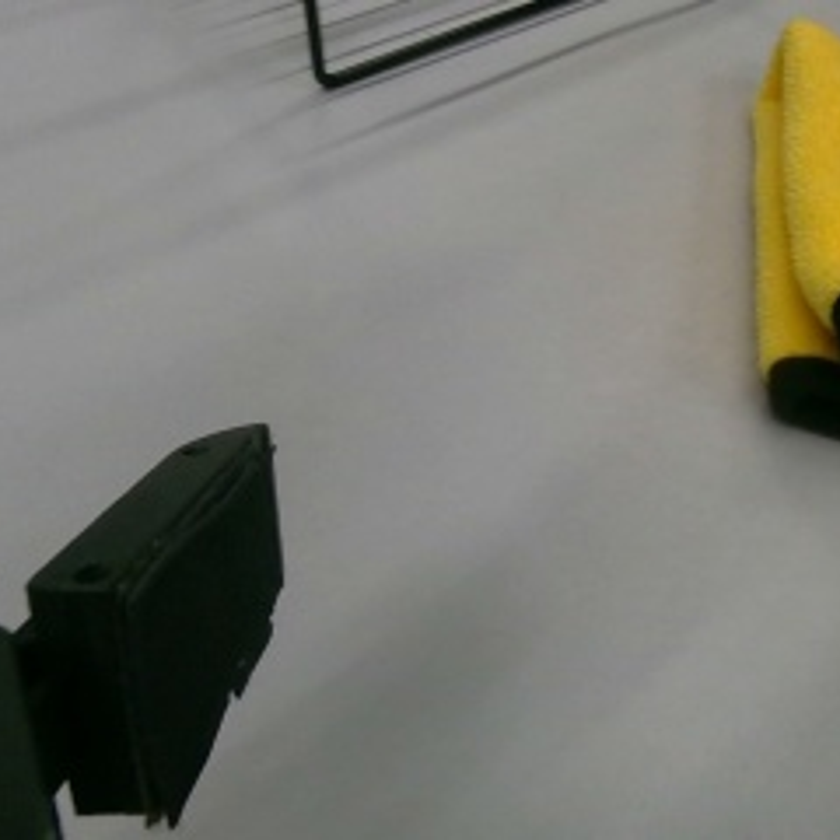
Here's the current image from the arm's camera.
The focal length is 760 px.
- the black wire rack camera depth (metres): 0.26
